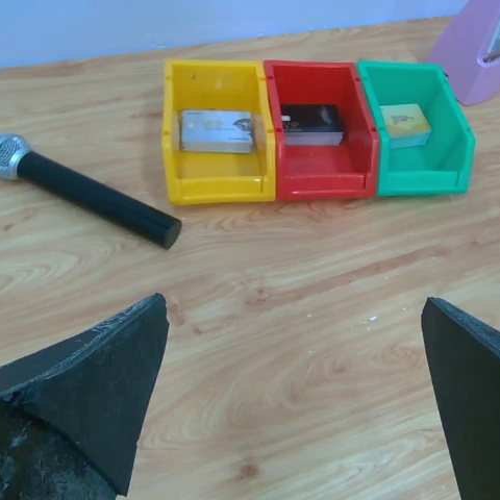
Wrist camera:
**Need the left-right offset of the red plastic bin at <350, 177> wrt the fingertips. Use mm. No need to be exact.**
60 millimeters to the right

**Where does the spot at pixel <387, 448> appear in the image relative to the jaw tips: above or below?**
below

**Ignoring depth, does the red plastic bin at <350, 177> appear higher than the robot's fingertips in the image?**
yes

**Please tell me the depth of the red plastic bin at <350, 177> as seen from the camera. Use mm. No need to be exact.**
about 527 millimeters

